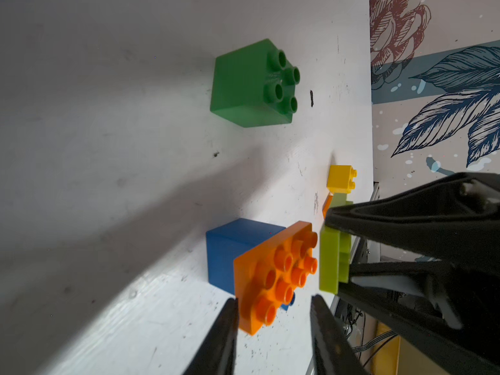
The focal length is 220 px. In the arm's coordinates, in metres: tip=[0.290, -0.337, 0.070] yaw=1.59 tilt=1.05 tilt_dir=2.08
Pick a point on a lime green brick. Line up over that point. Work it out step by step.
Lime green brick: at (328, 267)
Spot straight below the gripper: (261, 300)
Error right in the image ~ 0.024 m
Error up in the image ~ 0.011 m
Image right, in the arm's axes = (cos(yaw), sin(yaw)) = (cos(1.59), sin(1.59)) = (-0.019, 1.000)
Image up, in the arm's axes = (-sin(yaw), cos(yaw)) = (-1.000, -0.019)
Move = error right * image right + error up * image up = 0.024 * (-0.019, 1.000) + 0.011 * (-1.000, -0.019) = (-0.011, 0.024) m
Target = tip + move = (0.290, -0.337) + (-0.011, 0.024) = (0.279, -0.313) m
Length of the move = sqrt((-0.011)**2 + 0.024**2) = 0.026 m
Lined up before moving (within 0.02 m)? 0.026 >= 0.02, so no
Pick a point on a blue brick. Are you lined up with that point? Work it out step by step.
Blue brick: at (232, 251)
Spot straight below the gripper: (261, 300)
Error right in the image ~ 0.010 m, ignoring height (the point only appears left of the landing spot because of the viewpoint)
Error up in the image ~ 0.013 m
Image right, in the arm's axes = (cos(yaw), sin(yaw)) = (cos(1.59), sin(1.59)) = (-0.019, 1.000)
Image up, in the arm's axes = (-sin(yaw), cos(yaw)) = (-1.000, -0.019)
Move = error right * image right + error up * image up = 0.010 * (-0.019, 1.000) + 0.013 * (-1.000, -0.019) = (-0.013, 0.010) m
Target = tip + move = (0.290, -0.337) + (-0.013, 0.010) = (0.277, -0.327) m
Length of the move = sqrt((-0.013)**2 + 0.010**2) = 0.016 m
Lined up (within 0.02 m)? 0.016 < 0.02, so yes
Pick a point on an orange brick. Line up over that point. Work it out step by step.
Orange brick: at (272, 277)
Spot straight below the gripper: (261, 300)
Error right in the image ~ 0.008 m
Error up in the image ~ 0.007 m
Image right, in the arm's axes = (cos(yaw), sin(yaw)) = (cos(1.59), sin(1.59)) = (-0.019, 1.000)
Image up, in the arm's axes = (-sin(yaw), cos(yaw)) = (-1.000, -0.019)
Move = error right * image right + error up * image up = 0.008 * (-0.019, 1.000) + 0.007 * (-1.000, -0.019) = (-0.007, 0.008) m
Target = tip + move = (0.290, -0.337) + (-0.007, 0.008) = (0.283, -0.329) m
Length of the move = sqrt((-0.007)**2 + 0.008**2) = 0.011 m
Lined up before moving (within 0.02 m)? 0.011 < 0.02, so yes
